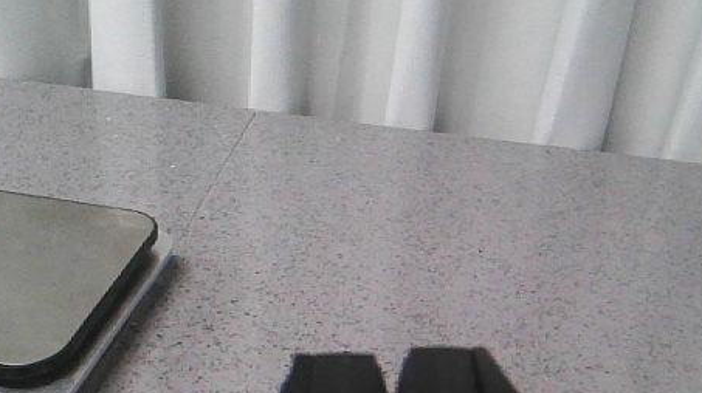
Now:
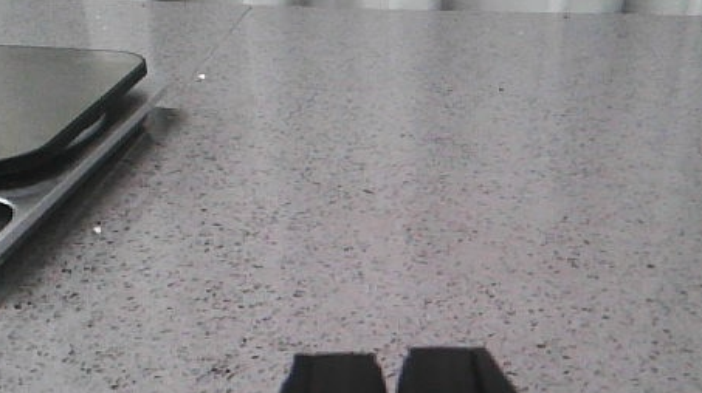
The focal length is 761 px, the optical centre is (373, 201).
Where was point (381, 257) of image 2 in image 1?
out of view
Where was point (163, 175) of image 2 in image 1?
[164, 349]
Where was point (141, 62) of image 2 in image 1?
[153, 227]
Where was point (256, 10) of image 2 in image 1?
[259, 118]
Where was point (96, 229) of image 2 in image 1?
out of view
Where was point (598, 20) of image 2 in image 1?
[580, 158]
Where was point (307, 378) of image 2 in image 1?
on the gripper
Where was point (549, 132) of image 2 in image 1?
[519, 314]
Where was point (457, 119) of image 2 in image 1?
[437, 290]
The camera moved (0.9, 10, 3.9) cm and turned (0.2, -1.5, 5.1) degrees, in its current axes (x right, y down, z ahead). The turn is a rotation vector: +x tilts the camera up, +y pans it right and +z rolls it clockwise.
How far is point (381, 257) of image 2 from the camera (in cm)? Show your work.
In image 1: out of view, so can't triangulate
Depth ≈ 30.4 cm
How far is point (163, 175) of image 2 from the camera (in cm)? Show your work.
In image 1: (164, 349)
Lens distortion: small
With the camera's turn undone = (164, 349) rotated by (-0.2, 1.5, -5.1) degrees = (199, 368)
Parallax in y = 368 - 175 = 193 px
Pixels from centre = 368 - 201 = 167 px
Depth = (focal length × move down - pixels from centre × move ahead) / parallax = (761 × 10 - 167 × 3.9) / 193 = (7610 - 651.3) / 193 = 6958.7 / 193 = 36.1 cm
